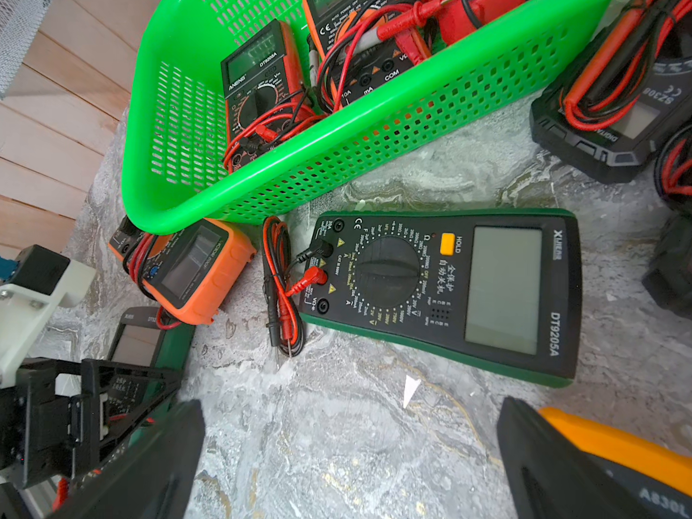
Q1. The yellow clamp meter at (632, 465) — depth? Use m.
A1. 0.132 m

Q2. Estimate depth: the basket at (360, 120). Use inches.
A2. 6.5 in

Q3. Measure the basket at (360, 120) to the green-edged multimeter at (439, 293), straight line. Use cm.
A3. 10.3 cm

